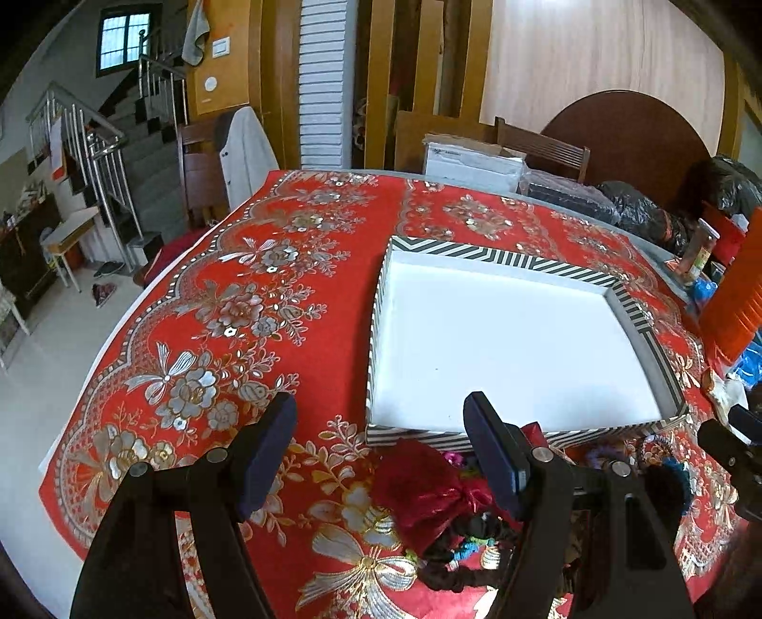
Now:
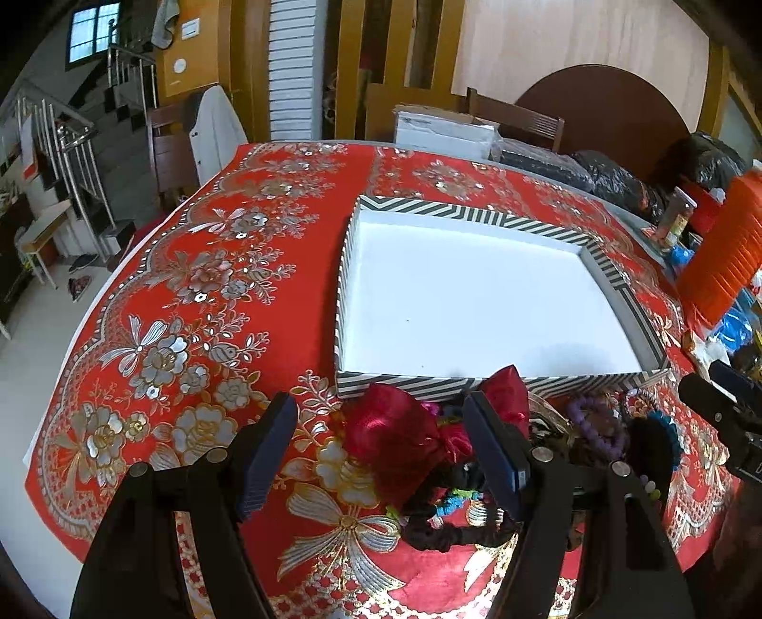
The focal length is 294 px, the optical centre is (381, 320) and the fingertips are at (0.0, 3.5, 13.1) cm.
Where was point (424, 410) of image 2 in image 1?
[449, 465]
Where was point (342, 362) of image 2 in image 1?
[372, 414]
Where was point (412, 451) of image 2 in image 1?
[435, 500]
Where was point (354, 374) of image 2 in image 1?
[385, 427]
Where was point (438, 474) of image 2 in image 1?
[458, 523]
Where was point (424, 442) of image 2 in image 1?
[447, 493]
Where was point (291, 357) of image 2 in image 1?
[321, 401]
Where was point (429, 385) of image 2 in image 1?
[456, 440]
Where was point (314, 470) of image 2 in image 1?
[339, 512]
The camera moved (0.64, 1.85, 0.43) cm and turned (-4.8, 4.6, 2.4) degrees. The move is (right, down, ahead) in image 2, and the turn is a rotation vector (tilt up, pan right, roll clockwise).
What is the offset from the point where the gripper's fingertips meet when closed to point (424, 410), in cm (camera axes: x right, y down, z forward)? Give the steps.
In image 1: (449, 465)
Lens distortion: too large to triangulate
Depth ≈ 15.3 cm
Right of the camera ≈ 2.3 cm
Down from the camera ≈ 4.9 cm
Offset = (right, down, depth) - fingertips = (2.3, 4.9, 15.3) - (0.0, 3.5, 13.1) = (2.3, 1.4, 2.2) cm
Between the fingers? no
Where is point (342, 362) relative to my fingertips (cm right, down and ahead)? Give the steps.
In image 1: (372, 414)
Lens distortion: too large to triangulate
Depth ≈ 20.1 cm
Right of the camera = (x - centre x) * depth / focal length = (342 - 381) * 20.1 / 294 = -2.7 cm
Down from the camera = (y - centre y) * depth / focal length = (362 - 320) * 20.1 / 294 = 2.9 cm
Offset = (right, down, depth) - fingertips = (-2.7, 2.9, 20.1) - (0.0, 3.5, 13.1) = (-2.7, -0.6, 7.0) cm
Between the fingers? no
